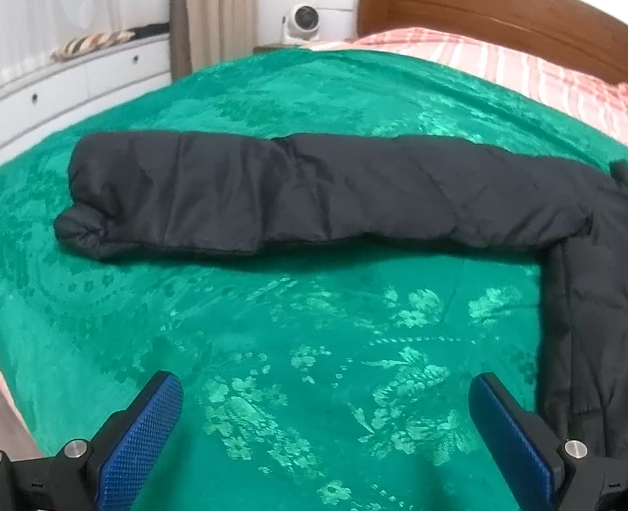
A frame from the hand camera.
For my depth test, please say which of the point at 318,471 and the point at 448,73 is the farther object.
1. the point at 318,471 2. the point at 448,73
-> 2
In this image, which is closer: the point at 565,219 or the point at 190,368?
1. the point at 565,219 2. the point at 190,368
-> 2
Find which of the point at 146,423 and the point at 356,392 lies farther from the camera.
1. the point at 146,423 2. the point at 356,392
-> 2
What is the depth value of the point at 58,397?
1. 149 mm 2. 326 mm 3. 712 mm
-> 1
